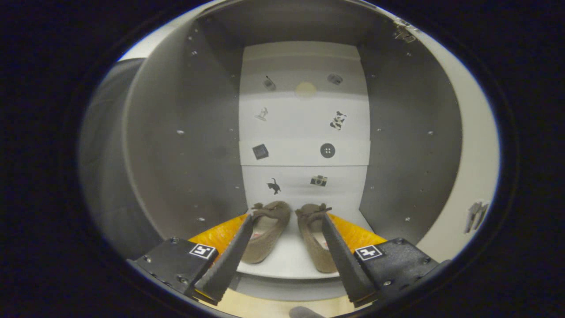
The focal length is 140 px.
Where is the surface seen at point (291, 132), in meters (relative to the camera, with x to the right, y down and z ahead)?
(0.011, -0.089, 0.343)

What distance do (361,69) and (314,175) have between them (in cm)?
38.0

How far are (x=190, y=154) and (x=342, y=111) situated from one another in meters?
0.343

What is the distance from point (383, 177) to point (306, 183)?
19.4 cm

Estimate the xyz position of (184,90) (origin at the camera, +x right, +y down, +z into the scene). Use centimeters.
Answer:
(-15.0, -12.4, 14.3)

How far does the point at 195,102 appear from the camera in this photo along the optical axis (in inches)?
6.99

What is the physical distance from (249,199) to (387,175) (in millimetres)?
366

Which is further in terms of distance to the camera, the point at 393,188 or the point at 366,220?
the point at 366,220

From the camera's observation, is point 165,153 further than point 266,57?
No

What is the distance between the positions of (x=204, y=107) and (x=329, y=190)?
1.190 ft

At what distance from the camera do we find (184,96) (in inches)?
5.87

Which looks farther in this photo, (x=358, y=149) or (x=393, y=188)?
(x=358, y=149)

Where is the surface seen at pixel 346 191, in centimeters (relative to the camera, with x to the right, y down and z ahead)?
(16.6, 8.4, 37.1)

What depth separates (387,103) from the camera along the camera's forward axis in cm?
22.5

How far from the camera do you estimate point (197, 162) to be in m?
0.200

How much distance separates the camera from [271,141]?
0.351 meters

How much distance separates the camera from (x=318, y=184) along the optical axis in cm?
37.0

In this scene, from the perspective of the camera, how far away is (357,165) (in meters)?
0.350

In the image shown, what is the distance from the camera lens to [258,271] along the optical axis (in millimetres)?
185

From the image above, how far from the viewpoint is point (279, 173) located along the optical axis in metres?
0.370

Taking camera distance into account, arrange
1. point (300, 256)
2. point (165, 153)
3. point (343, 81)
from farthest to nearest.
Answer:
1. point (343, 81)
2. point (300, 256)
3. point (165, 153)

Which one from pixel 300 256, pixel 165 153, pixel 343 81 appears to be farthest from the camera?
pixel 343 81

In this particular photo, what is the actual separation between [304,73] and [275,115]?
15.7cm
